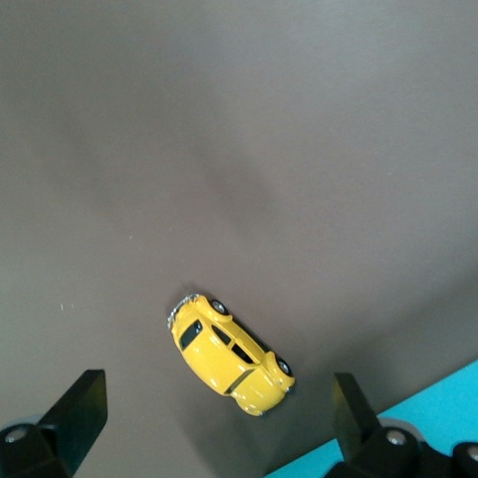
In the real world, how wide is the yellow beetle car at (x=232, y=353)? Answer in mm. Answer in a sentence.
A grasp on the yellow beetle car at (x=232, y=353) requires a jaw opening of about 50 mm.

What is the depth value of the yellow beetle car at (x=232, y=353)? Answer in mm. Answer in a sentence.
From where the picture was taken, the yellow beetle car at (x=232, y=353) is about 280 mm away.

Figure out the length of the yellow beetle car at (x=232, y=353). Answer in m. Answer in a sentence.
Taking its longest dimension, the yellow beetle car at (x=232, y=353) measures about 0.110 m.

